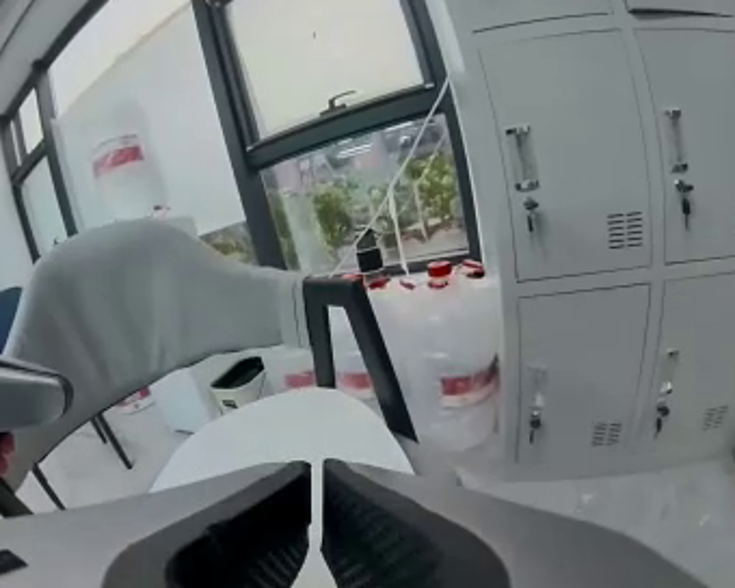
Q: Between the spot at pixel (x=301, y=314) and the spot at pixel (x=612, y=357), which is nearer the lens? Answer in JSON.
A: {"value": "spot at pixel (x=301, y=314)"}
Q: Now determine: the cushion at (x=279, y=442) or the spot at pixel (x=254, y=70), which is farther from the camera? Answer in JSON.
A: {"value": "spot at pixel (x=254, y=70)"}
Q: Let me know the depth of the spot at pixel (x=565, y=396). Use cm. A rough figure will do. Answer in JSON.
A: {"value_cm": 67}
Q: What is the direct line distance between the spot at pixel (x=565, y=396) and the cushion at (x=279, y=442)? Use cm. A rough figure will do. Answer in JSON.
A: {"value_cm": 60}
